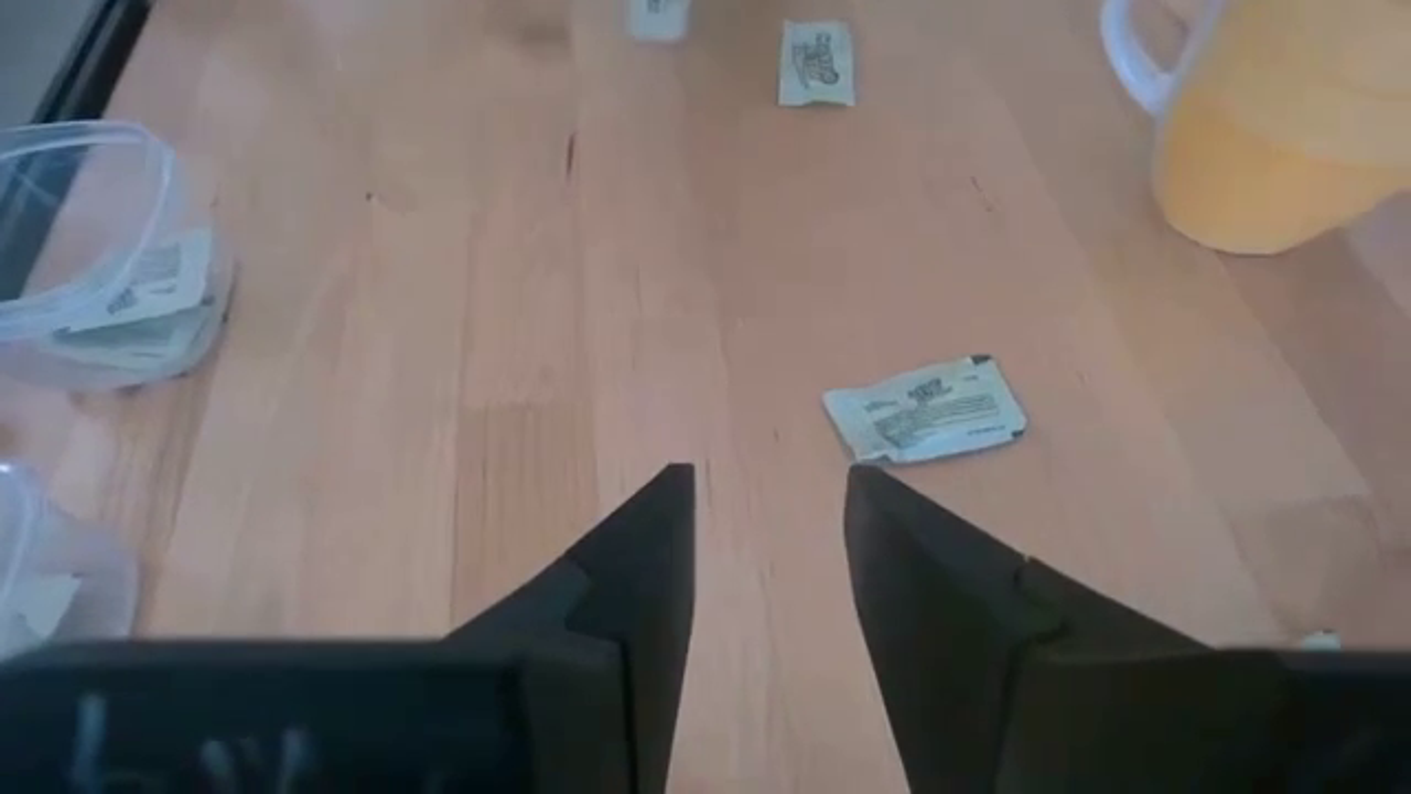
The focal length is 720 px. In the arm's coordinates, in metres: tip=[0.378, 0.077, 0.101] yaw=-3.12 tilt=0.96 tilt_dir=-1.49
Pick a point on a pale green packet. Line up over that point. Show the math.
Pale green packet: pixel (942, 411)
Going straight down, the gripper lands at: (776, 675)
Error right in the picture ≈ 0.058 m
Error up in the picture ≈ 0.082 m
Picture right, in the arm's axes = (cos(yaw), sin(yaw)) = (cos(-3.12), sin(-3.12)) = (-1.000, -0.022)
Picture up, in the arm's axes = (-sin(yaw), cos(yaw)) = (0.022, -1.000)
Move = error right × picture right + error up × picture up = 0.058 × (-1.000, -0.022) + 0.082 × (0.022, -1.000) = (-0.056, -0.083) m
New position = tip + move = (0.378, 0.077) + (-0.056, -0.083) = (0.322, -0.006) m
Length of the move = √((-0.056)² + (-0.083)²) = 0.100 m
Lined up before moving (within 0.02 m)? 0.100 ≥ 0.02, so no
